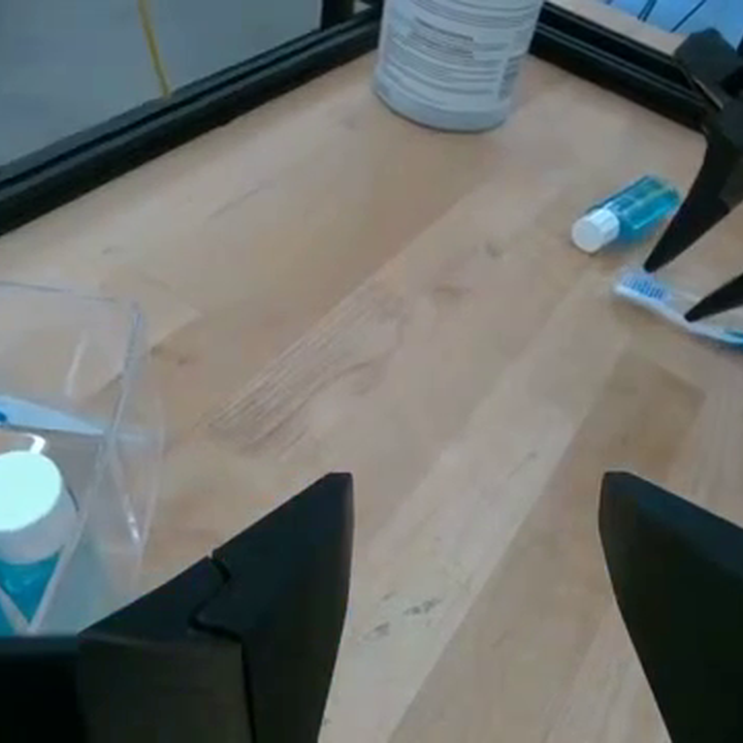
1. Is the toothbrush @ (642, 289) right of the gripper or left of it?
right
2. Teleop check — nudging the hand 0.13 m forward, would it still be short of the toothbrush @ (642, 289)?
yes
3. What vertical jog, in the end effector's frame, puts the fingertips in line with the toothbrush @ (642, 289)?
down 0.032 m
